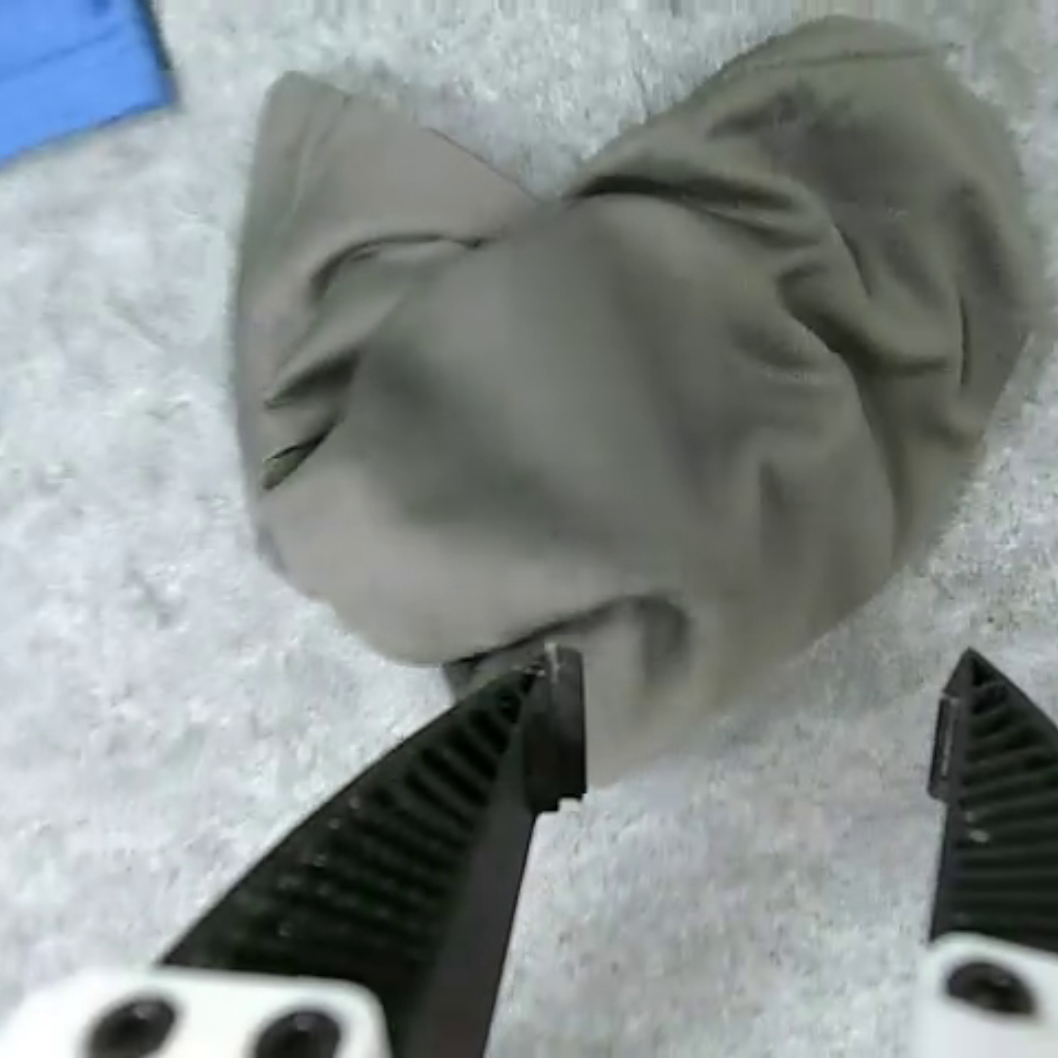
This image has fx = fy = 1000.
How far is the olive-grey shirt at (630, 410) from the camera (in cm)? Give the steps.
True size ≈ 20.0 cm
Edges: (241, 451), (1013, 371)
Size in the image = sqrt((1013 - 241)^2 + (451 - 371)^2) = 776 px
Distance = focal length * true size / size in the image = 1000 * 20.0 / 776 = 25.8 cm
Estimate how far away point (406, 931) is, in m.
0.084
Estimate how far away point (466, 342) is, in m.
0.235
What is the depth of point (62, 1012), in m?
0.071
